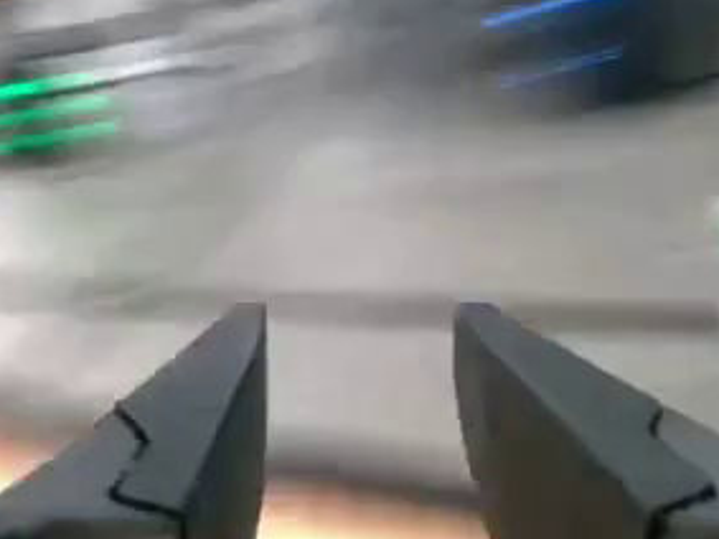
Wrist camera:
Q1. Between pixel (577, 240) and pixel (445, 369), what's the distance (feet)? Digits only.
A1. 1.8

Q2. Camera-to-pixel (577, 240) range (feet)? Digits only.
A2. 6.8

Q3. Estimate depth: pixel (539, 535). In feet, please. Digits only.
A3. 0.3

